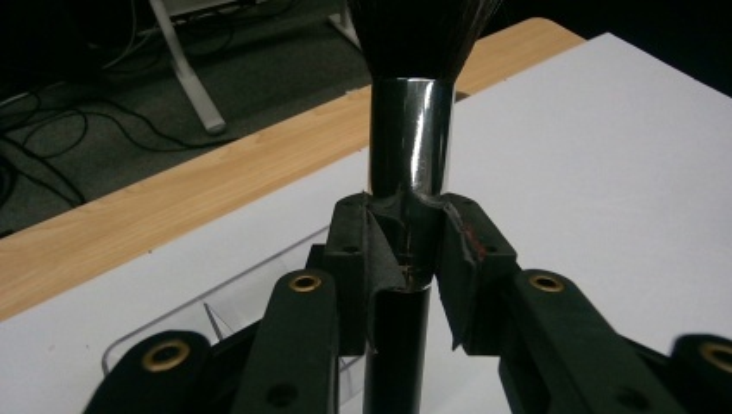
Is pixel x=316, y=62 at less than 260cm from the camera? Yes.
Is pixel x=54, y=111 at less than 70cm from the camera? No.
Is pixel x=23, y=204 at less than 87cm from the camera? No.
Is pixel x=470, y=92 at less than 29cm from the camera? No.
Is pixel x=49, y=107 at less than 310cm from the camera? Yes.
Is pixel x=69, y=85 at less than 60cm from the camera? No.
